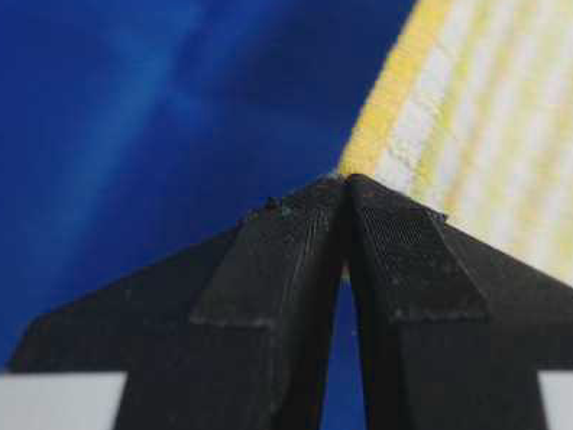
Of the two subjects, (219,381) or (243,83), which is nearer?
(219,381)

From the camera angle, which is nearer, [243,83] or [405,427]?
[405,427]

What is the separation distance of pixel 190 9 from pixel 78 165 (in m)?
0.05

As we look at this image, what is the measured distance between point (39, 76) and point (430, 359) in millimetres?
183

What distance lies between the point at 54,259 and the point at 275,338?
5.87 inches

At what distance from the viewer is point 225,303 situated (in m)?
0.10

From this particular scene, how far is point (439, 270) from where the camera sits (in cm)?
10.9

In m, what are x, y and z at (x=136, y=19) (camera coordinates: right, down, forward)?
(-0.040, -0.052, 0.247)

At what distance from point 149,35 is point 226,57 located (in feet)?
0.07

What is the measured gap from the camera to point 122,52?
245mm

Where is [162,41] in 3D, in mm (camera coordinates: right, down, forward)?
(-33, -46, 245)

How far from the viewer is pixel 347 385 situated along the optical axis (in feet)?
0.72

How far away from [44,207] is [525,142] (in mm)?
122

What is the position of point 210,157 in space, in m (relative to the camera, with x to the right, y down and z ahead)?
(-0.019, -0.015, 0.234)

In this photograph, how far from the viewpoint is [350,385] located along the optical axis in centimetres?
22.0

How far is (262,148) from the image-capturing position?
233mm

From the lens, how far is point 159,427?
7.9cm

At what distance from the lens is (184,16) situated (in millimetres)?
246

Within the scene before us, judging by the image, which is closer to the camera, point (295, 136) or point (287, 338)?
point (287, 338)

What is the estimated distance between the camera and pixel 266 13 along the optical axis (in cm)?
24.3

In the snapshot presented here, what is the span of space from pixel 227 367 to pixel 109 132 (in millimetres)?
159
